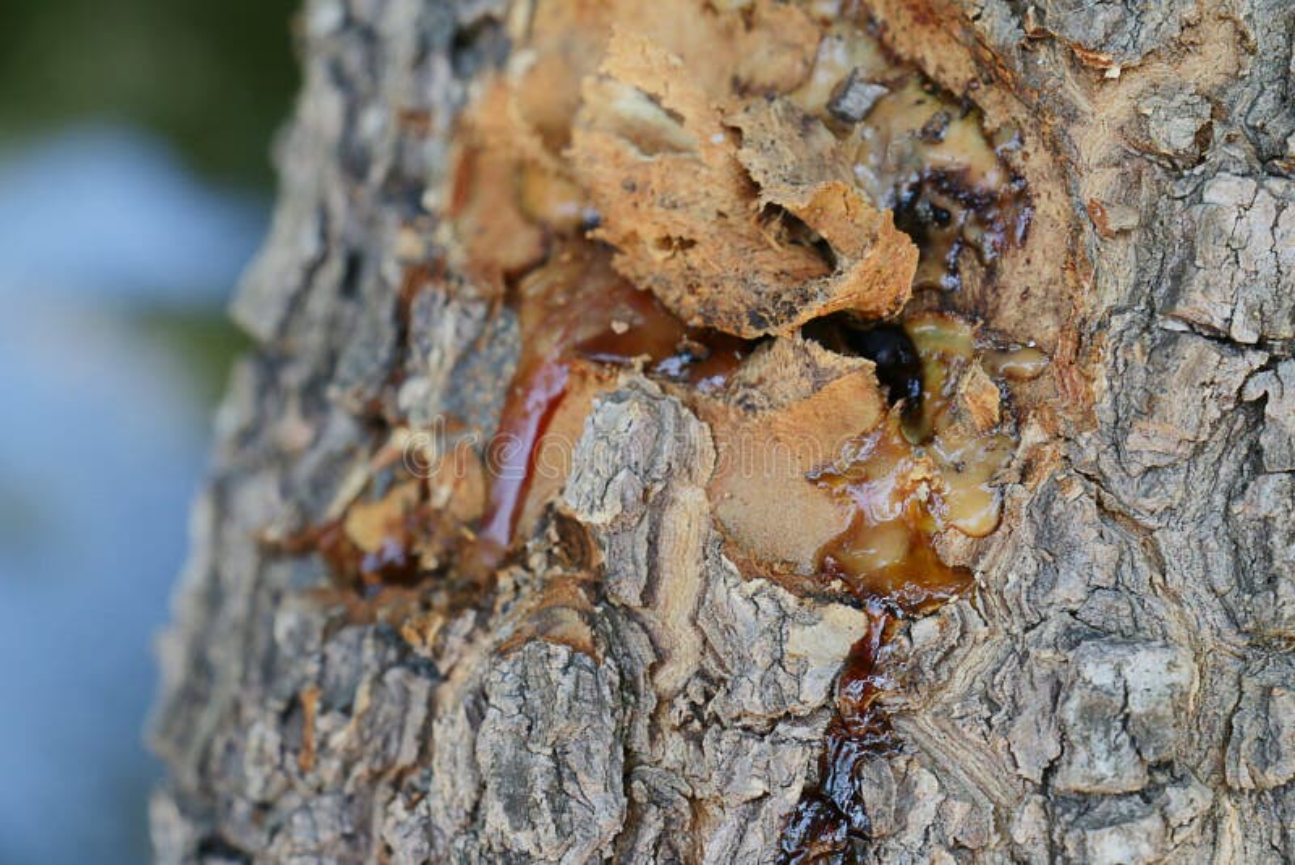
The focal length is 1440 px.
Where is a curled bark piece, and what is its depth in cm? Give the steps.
Position in the image: (722, 204)
Opposite edges: (586, 104), (887, 311)
Size in the image = √((887 − 586)² + (311 − 104)²) = 365 px
True size ≈ 4.0 cm
Distance = focal length × true size ÷ size in the image = 1440 × 4.0 ÷ 365 = 15.8 cm
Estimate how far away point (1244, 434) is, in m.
0.14
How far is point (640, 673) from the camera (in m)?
0.15
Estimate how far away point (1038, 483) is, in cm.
14.8
